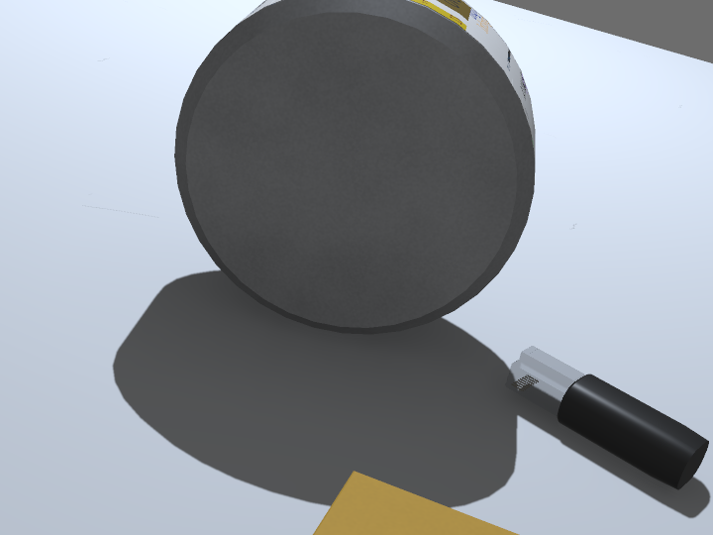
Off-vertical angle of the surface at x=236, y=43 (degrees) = 25
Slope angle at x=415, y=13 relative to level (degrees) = 45
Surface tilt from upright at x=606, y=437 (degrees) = 3
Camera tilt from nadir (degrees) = 64
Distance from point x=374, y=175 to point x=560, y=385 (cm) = 6.5
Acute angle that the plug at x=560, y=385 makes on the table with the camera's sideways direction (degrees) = 41
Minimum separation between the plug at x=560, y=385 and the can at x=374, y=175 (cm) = 1.7
